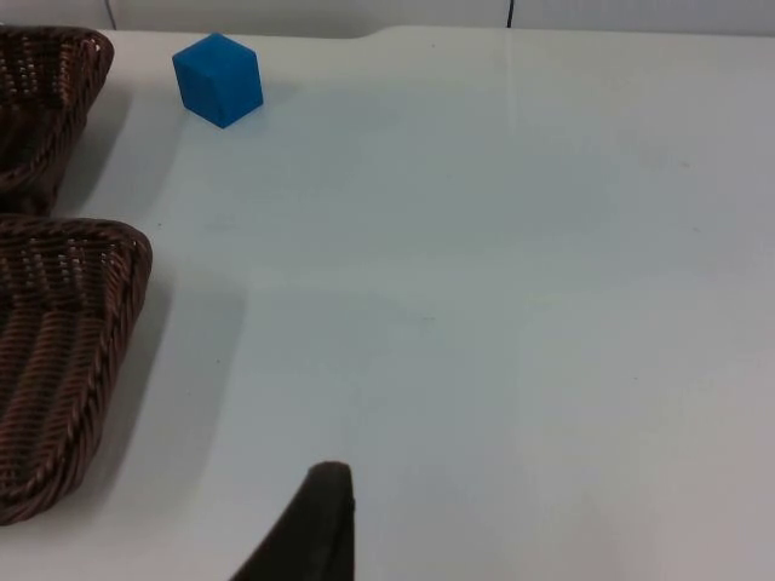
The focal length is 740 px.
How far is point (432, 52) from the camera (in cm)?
70.2
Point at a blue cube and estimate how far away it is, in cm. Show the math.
Location: (217, 79)
Opposite edges: (182, 100), (257, 60)
Apparent span = sqrt((257 - 182)**2 + (100 - 60)**2) = 85 px
Physical span ~ 7.4 cm
Depth = focal length * physical span / apparent span = 740 * 7.4 / 85 = 64.4 cm
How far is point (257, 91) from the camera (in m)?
0.64
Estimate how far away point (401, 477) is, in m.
0.42
